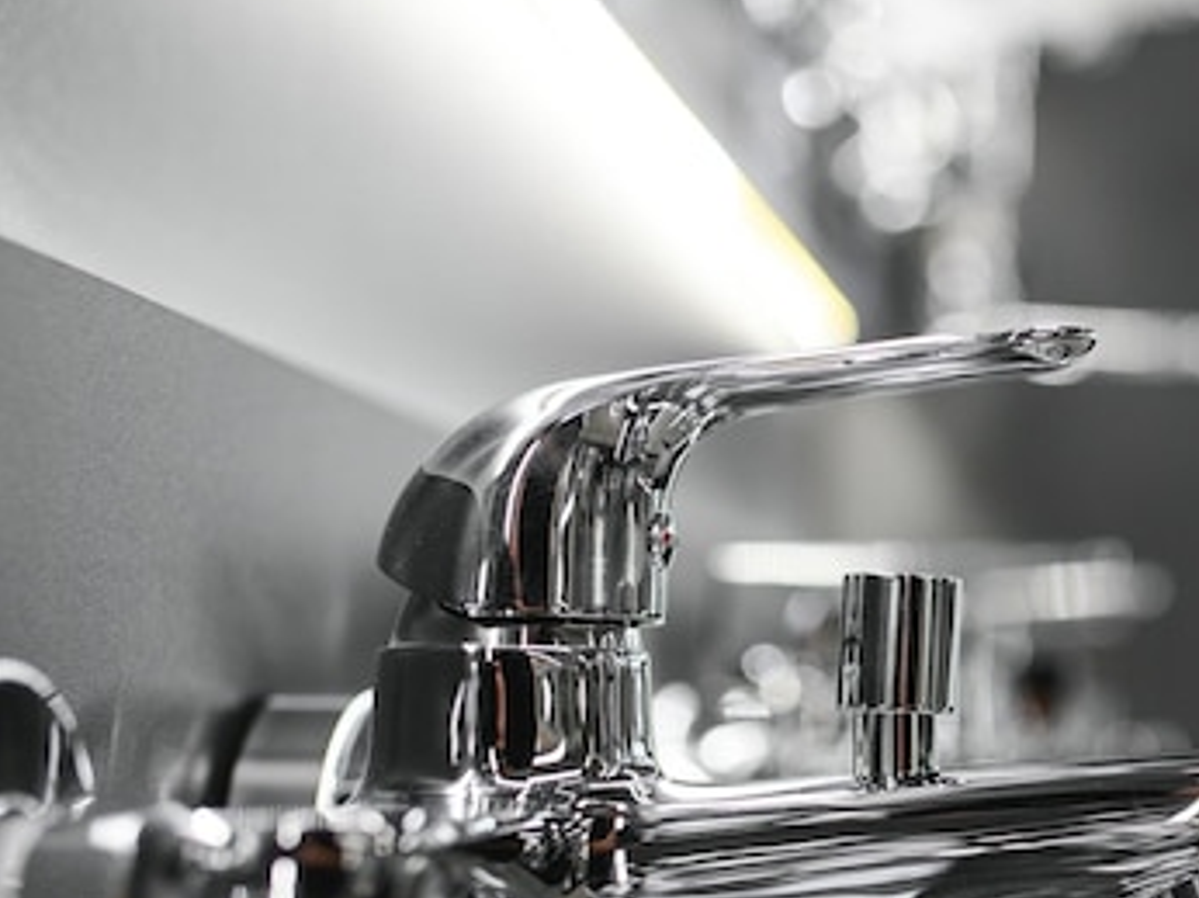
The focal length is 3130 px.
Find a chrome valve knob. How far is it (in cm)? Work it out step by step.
Position in the image: (899, 670)
Edge pixels: (888, 785), (902, 573)
Size in the image = sqrt((902 - 888)^2 + (785 - 573)^2) = 212 px
Physical size ≈ 3.4 cm
Depth = focal length * physical size / size in the image = 3130 * 3.4 / 212 = 50.2 cm
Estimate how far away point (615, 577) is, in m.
0.498
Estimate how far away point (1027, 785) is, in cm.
47.3
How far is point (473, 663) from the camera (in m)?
0.484
